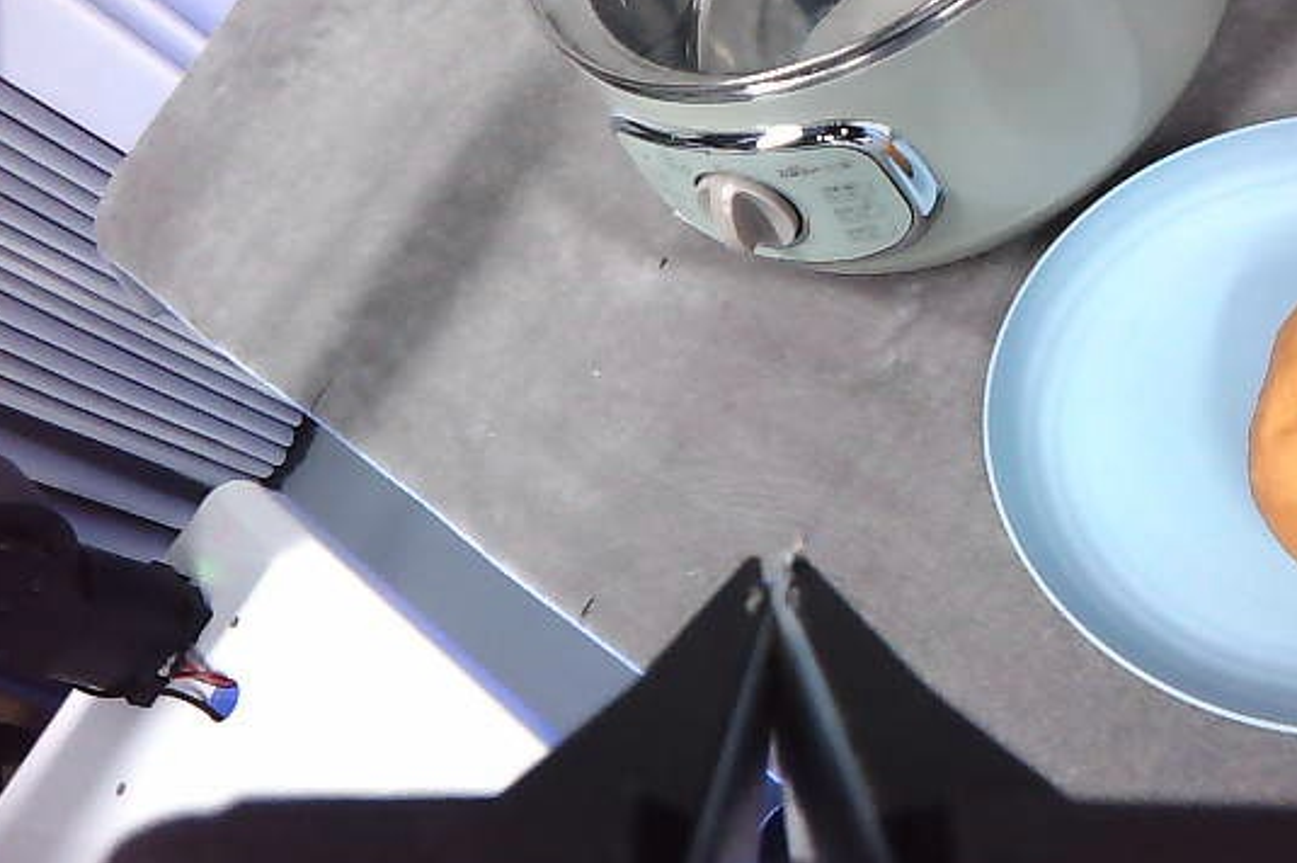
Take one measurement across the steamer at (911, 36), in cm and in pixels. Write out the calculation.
Actual size ≈ 23.8 cm
Endpoints: (549, 36), (1213, 36)
Size in the image = 1213 - 549 = 664 px
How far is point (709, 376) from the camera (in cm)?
47.4
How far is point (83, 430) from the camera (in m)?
1.51
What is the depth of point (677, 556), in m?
0.45
